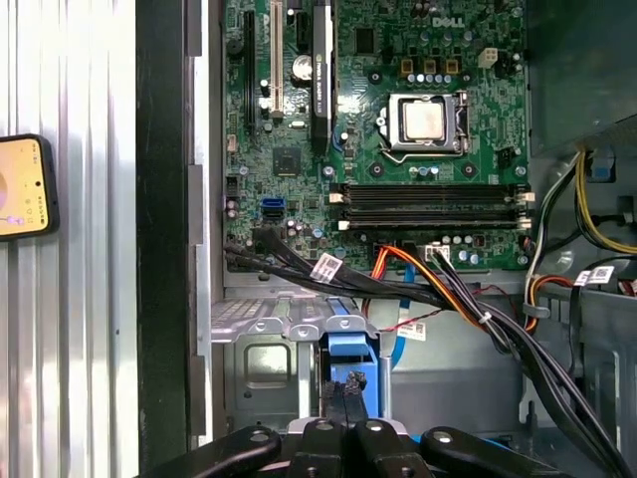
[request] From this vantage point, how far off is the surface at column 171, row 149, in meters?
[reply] 0.151 m
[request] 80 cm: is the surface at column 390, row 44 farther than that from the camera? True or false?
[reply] False
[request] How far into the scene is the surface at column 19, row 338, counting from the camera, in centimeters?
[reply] 31.5 cm
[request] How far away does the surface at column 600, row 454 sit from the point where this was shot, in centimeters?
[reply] 20.6 cm
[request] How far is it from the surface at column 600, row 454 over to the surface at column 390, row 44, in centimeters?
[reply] 30.7 cm
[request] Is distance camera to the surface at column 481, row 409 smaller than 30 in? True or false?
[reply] True
